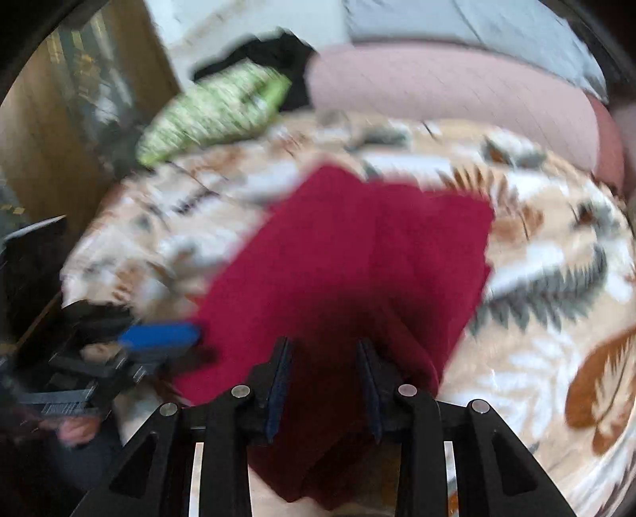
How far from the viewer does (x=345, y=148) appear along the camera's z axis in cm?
34.2

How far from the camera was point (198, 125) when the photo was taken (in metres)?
0.459

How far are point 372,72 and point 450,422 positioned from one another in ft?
1.761

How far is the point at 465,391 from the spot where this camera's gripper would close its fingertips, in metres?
0.105

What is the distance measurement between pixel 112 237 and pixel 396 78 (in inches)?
26.61

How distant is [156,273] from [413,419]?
0.339 metres

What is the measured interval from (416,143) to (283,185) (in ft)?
0.761

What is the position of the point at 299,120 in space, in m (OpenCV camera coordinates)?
(-0.044, -0.362, 0.466)

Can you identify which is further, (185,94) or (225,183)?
(185,94)

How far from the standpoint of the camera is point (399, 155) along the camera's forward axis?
302mm

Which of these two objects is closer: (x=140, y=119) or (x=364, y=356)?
(x=364, y=356)

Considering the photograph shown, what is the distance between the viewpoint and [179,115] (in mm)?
456

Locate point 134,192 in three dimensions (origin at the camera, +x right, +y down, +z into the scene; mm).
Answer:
(-556, -268, 547)

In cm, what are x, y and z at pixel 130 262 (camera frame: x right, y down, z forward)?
(-30.9, -3.2, 31.4)

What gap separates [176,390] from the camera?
0.577 feet

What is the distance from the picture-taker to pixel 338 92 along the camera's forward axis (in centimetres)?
39.8

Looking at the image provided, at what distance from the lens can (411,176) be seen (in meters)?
0.283

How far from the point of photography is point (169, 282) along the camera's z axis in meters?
0.268

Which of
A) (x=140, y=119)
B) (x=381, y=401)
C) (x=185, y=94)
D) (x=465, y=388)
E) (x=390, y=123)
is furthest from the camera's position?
(x=140, y=119)

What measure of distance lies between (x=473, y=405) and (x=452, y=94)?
46.2 cm

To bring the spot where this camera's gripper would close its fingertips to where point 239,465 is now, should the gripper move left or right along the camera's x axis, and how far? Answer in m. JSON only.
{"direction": "left", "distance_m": 0.021}

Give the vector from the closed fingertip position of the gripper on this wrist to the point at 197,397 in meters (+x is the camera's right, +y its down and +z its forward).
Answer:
(-0.096, 0.053, 0.030)

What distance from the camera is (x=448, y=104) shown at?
0.979ft

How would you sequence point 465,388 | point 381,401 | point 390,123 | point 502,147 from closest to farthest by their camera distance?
point 381,401
point 465,388
point 502,147
point 390,123

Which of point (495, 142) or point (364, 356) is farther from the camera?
point (495, 142)

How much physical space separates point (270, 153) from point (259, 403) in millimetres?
442

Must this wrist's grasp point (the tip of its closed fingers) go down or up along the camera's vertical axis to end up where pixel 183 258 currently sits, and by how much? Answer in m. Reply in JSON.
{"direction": "up", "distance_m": 0.067}
